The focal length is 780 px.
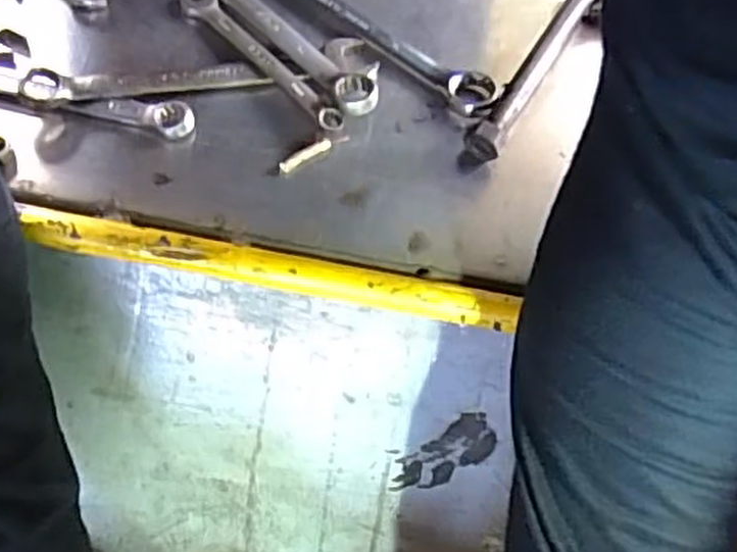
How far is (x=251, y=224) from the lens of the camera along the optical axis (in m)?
0.342

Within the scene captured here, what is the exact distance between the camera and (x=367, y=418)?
0.388 meters

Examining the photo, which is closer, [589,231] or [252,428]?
[589,231]

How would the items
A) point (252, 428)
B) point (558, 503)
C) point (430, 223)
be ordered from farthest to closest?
1. point (252, 428)
2. point (430, 223)
3. point (558, 503)

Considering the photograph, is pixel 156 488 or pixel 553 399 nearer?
pixel 553 399

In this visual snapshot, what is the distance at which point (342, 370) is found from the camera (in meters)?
0.378

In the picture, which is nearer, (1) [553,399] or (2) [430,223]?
(1) [553,399]

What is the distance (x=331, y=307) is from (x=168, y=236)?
0.083 meters

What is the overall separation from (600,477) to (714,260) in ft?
0.289

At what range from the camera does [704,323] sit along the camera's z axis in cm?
26.0

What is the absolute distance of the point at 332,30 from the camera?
391 mm

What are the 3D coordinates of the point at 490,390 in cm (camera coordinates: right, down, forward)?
(5.7, 5.3, 37.9)

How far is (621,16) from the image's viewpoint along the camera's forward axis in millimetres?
260

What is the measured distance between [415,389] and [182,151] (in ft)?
0.521

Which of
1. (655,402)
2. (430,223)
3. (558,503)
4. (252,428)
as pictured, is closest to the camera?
(655,402)

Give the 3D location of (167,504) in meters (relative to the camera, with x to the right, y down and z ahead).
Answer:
(-0.105, 0.119, 0.409)

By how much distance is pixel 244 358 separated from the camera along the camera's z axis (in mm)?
376

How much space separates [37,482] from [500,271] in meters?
0.211

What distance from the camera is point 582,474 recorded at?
0.294m

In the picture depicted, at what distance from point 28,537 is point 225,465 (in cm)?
11.8

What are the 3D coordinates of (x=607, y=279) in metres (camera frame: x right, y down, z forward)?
(0.081, 0.000, 0.275)

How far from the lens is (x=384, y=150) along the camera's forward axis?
0.370 meters

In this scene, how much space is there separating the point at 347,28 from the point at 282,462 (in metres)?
0.224
